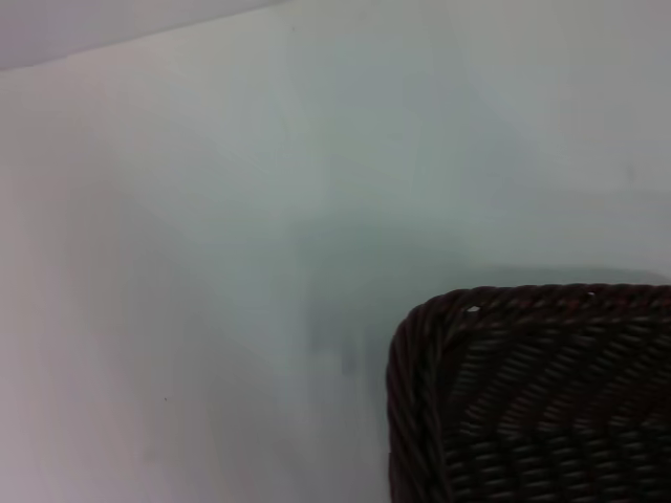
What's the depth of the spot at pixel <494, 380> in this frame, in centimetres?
29.9
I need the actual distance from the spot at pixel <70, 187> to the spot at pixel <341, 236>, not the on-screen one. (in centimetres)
14.2
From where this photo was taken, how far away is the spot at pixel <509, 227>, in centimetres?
36.6
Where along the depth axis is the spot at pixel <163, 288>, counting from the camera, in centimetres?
31.5
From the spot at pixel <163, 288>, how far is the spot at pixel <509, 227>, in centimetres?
19.4
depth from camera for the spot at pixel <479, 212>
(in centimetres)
36.7
